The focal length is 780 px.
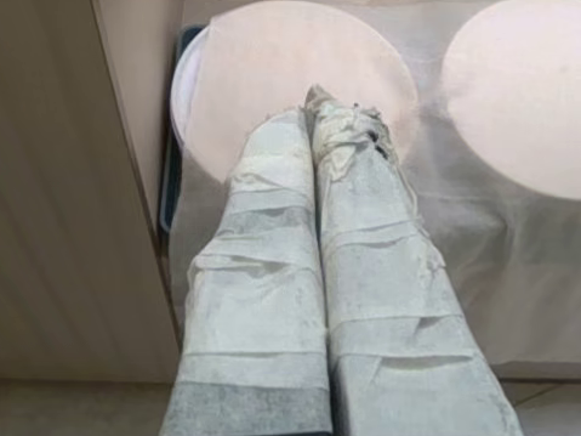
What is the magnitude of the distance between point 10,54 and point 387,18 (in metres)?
0.462

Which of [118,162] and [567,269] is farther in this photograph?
[567,269]

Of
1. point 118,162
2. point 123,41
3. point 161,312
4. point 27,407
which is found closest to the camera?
point 123,41

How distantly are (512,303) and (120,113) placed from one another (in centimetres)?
47.3

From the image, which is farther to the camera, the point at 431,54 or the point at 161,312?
the point at 161,312

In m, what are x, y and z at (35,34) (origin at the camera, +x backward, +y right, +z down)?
(-0.446, -0.152, -0.108)

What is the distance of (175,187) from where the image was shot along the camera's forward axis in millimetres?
733

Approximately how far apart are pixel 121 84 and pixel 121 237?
201mm

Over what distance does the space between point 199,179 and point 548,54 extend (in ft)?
1.229

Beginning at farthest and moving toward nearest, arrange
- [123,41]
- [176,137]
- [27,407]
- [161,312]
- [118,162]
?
[27,407] > [161,312] > [176,137] > [118,162] > [123,41]

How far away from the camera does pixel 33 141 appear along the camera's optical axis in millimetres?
548

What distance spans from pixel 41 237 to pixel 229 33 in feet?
0.923

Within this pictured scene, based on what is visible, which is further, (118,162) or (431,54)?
(431,54)

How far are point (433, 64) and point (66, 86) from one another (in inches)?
16.26

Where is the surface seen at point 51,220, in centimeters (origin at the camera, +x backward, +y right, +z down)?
(-65.9, -20.8, 0.3)

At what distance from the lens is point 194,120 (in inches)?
29.16

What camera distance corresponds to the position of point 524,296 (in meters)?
0.807

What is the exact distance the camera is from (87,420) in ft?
3.550

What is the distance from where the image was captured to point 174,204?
72.9 centimetres

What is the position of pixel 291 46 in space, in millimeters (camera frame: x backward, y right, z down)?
(-788, -1, -174)

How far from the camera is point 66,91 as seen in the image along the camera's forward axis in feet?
1.631

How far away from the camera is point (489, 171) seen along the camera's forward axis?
730mm

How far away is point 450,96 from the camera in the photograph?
75.9 centimetres
